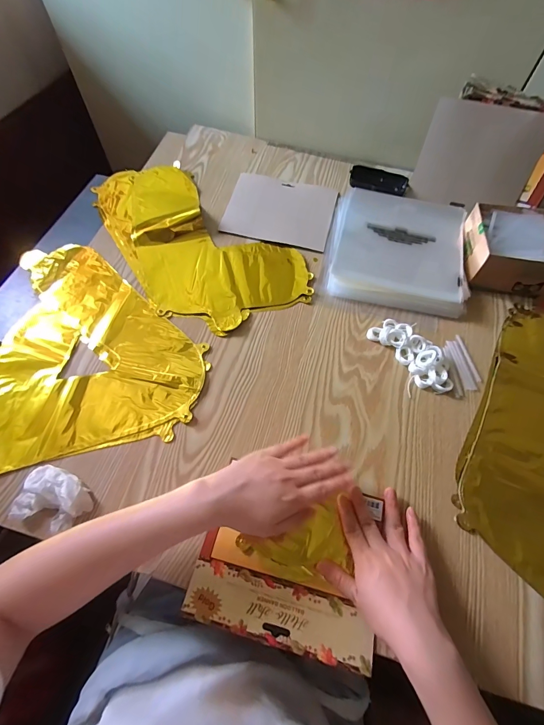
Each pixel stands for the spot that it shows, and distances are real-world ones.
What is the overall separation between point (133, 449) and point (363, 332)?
36.4cm

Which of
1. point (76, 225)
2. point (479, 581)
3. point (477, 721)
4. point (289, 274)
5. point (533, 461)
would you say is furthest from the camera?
point (76, 225)

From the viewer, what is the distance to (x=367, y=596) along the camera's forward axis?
332 mm

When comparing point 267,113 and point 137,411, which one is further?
point 267,113

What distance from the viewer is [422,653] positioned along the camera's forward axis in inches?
11.43

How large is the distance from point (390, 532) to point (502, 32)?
0.783 meters

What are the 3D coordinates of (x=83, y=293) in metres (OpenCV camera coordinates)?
(-0.300, -0.110, 0.542)

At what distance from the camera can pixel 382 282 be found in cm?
55.1

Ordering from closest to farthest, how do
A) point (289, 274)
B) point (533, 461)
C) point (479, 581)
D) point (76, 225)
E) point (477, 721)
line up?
point (477, 721)
point (479, 581)
point (533, 461)
point (289, 274)
point (76, 225)

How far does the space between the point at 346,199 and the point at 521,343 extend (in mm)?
387

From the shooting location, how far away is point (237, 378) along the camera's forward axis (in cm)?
48.0

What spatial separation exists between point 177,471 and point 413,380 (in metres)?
0.341

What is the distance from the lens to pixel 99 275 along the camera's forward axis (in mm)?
563

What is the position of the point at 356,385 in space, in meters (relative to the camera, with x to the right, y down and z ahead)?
(0.119, 0.033, 0.479)

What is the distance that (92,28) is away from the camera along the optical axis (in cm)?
83.9

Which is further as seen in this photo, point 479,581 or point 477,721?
point 479,581

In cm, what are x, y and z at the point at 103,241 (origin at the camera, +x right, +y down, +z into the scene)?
(-29.8, -21.3, 60.2)

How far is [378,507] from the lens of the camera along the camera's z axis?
40.4 centimetres

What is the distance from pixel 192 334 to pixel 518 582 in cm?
50.1

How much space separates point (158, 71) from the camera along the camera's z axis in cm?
98.5

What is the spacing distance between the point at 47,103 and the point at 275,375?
1.067 metres

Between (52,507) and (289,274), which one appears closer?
(52,507)

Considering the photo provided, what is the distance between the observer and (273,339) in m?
0.513
